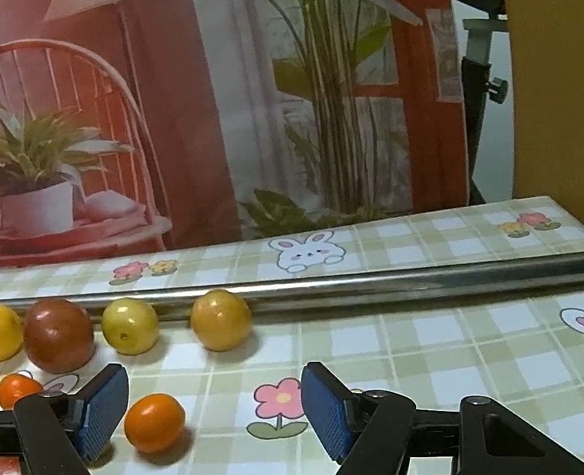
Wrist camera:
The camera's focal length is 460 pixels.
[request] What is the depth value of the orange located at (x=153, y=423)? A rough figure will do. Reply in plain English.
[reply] From the lens, the orange located at (x=153, y=423) is about 252 millimetres away.
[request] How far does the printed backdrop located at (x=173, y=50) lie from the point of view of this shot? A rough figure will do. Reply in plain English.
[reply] Relative to the camera, the printed backdrop located at (x=173, y=50) sits at a depth of 618 millimetres.
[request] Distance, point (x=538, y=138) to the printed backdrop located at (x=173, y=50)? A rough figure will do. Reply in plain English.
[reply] The distance of point (x=538, y=138) from the printed backdrop located at (x=173, y=50) is about 514 millimetres.
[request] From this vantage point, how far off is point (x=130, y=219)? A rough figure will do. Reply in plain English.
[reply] The estimated depth of point (x=130, y=219) from the camera is 722 millimetres.
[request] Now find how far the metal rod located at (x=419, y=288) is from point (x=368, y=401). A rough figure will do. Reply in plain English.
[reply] Point (x=368, y=401) and the metal rod located at (x=419, y=288) sit about 276 millimetres from each other.
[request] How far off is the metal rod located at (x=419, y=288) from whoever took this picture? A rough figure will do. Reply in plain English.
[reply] The camera sees the metal rod located at (x=419, y=288) at a depth of 362 millimetres.
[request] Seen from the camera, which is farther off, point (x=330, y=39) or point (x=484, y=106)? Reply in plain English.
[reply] Of point (x=330, y=39) and point (x=484, y=106), the more remote from the camera is point (x=484, y=106).
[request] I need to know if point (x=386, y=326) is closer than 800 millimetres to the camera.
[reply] yes
